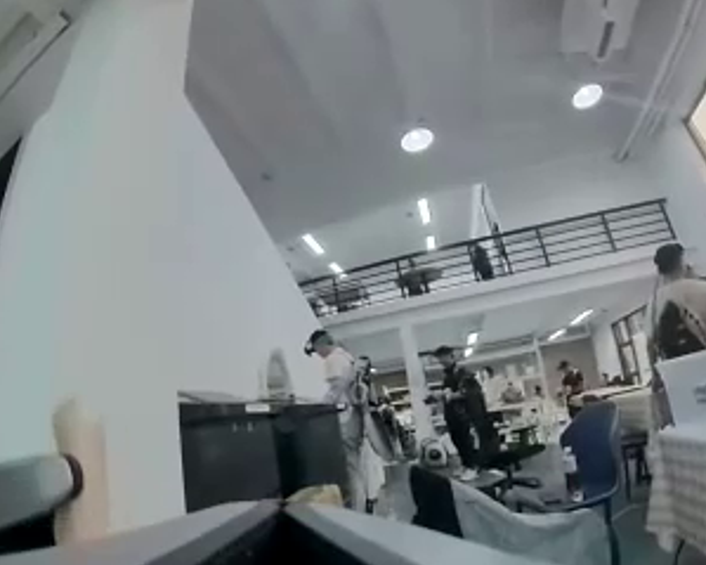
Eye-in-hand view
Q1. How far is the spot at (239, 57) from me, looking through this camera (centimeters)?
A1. ~475.3 centimeters

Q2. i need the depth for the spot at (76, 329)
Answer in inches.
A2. ~15.7 inches

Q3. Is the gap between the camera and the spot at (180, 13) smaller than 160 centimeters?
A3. yes

